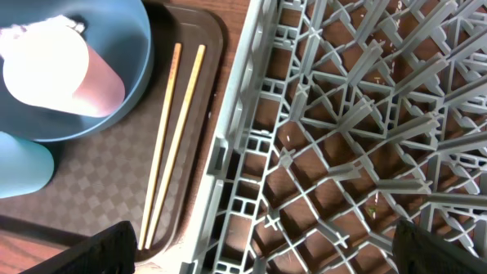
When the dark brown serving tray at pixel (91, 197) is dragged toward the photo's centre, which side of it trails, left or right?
Left.

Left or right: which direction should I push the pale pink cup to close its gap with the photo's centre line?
Right.

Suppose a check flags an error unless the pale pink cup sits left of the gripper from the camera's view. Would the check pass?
Yes.

